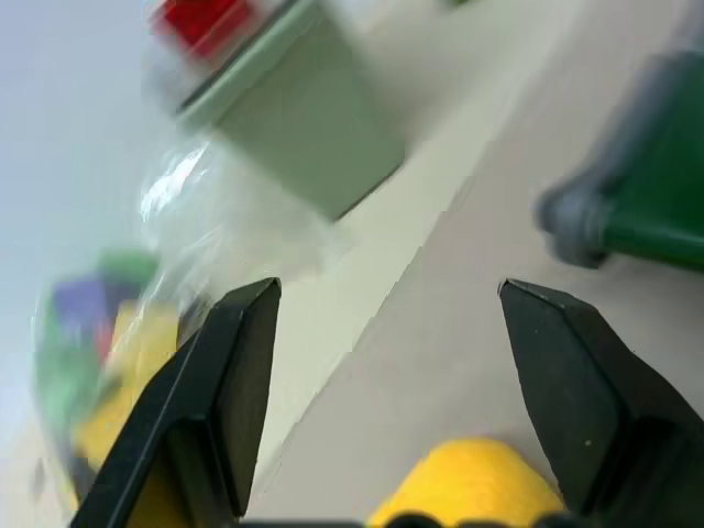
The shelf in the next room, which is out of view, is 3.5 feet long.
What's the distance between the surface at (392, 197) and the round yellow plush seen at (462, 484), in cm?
I'd say 24 cm.
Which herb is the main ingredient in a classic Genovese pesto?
Fresh basil
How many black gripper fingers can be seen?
Two fingers
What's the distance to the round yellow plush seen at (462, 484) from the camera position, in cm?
16 cm.
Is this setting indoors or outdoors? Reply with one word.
Indoors
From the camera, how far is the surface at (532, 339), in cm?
It's about 9 cm away.
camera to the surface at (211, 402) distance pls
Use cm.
Close to 6 cm.
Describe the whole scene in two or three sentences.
Two black gripper fingers reach into a tilted, slightly blurry view of a pale surface, with a rounded yellow object between them at the bottom. A pale green box-like container with something red above it is near the top, and a clear plastic bag with colourful contents is on the left. Part of a dark green object with a grey edge shows on the right.
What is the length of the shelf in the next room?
The shelf in the next room is 3.5 feet long.
